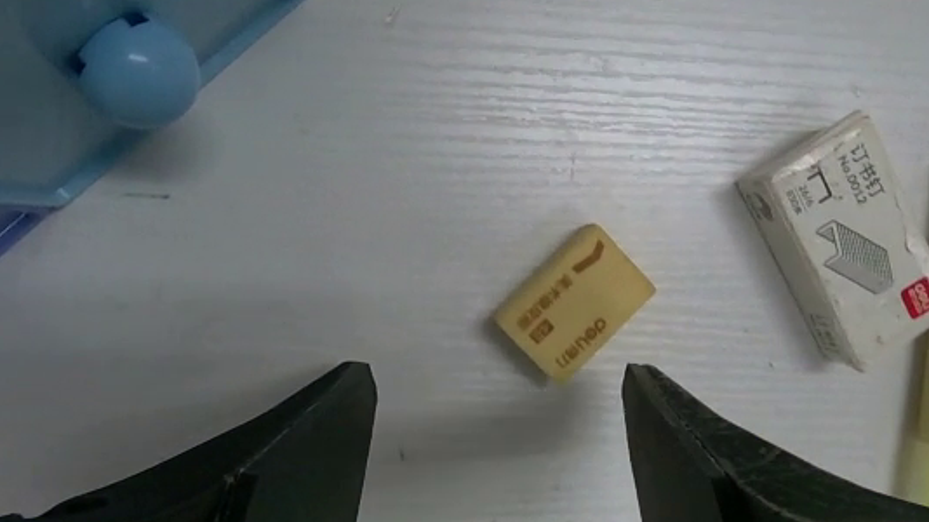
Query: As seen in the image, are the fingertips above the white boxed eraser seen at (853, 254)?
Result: Nope.
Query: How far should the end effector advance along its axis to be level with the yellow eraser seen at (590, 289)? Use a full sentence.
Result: The forward offset of the yellow eraser seen at (590, 289) from the gripper's fingertips along the gripper's axis is 0.019 m.
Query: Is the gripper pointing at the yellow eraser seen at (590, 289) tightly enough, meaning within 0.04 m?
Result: Yep
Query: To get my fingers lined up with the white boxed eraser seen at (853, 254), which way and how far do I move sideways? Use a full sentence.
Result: The side-to-side move that centers the gripper on the white boxed eraser seen at (853, 254) is 0.084 m right.
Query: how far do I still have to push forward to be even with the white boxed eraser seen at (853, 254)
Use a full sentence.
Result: Along where the gripper points, the separation between its tips and the white boxed eraser seen at (853, 254) is 0.029 m.
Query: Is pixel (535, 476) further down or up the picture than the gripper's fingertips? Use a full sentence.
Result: Pixel (535, 476) is further down in the picture.
